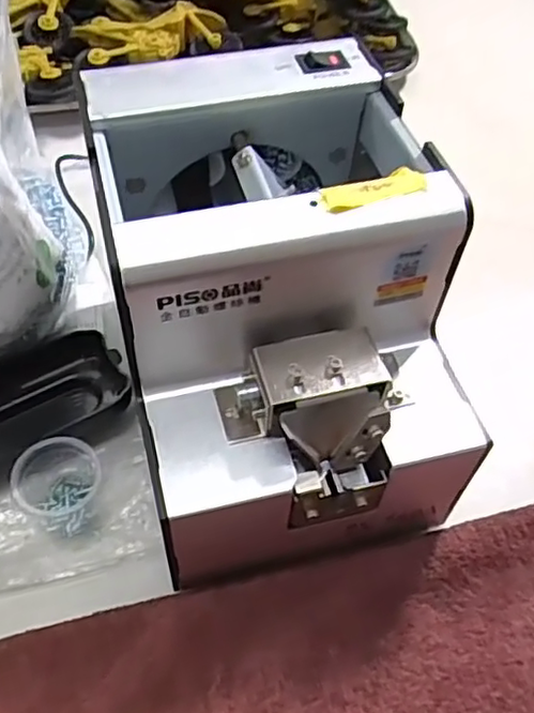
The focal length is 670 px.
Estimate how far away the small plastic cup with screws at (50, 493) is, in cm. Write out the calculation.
Endpoints: (59, 436), (59, 537)
True span ≈ 4.6 cm
Span in the image = 537 - 436 = 101 px
Distance = focal length * true span / span in the image = 670 * 4.6 / 101 = 30.5 cm
